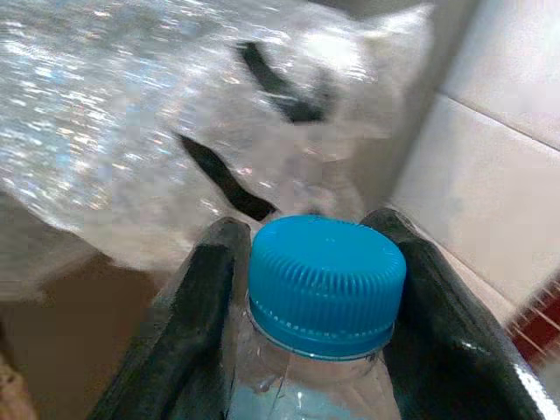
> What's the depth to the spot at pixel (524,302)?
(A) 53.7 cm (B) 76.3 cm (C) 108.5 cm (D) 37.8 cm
(A)
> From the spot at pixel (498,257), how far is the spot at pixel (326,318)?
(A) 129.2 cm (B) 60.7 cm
(B)
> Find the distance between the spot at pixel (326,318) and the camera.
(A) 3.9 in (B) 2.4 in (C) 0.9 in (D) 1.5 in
(B)
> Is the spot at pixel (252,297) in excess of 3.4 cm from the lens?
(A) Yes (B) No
(A)
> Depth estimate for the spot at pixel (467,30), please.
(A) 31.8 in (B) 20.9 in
(B)
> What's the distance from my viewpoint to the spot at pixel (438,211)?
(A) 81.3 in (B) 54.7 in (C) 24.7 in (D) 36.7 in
(C)
